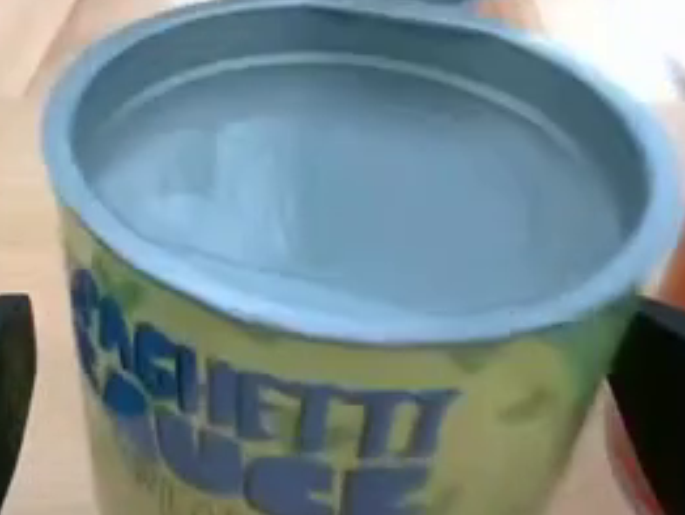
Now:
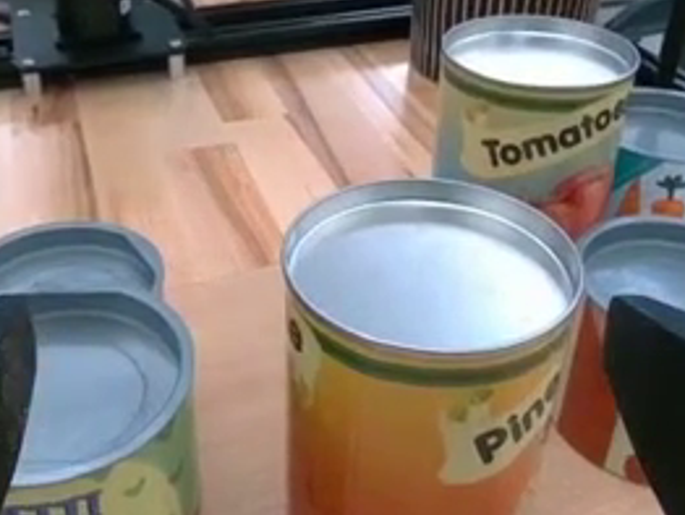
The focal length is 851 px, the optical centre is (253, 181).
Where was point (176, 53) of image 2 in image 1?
out of view
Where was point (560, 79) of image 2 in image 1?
out of view
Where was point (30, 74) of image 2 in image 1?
out of view
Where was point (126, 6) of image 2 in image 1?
out of view
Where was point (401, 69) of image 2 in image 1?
out of view
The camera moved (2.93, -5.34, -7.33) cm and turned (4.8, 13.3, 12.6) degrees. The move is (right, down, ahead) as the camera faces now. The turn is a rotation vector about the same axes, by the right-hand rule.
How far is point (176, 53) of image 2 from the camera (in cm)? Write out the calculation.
Same point in image 1: out of view, so can't triangulate
Estimated depth ≈ 62.5 cm
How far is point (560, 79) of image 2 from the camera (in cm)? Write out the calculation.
Same point in image 1: out of view, so can't triangulate
Estimated depth ≈ 28.8 cm
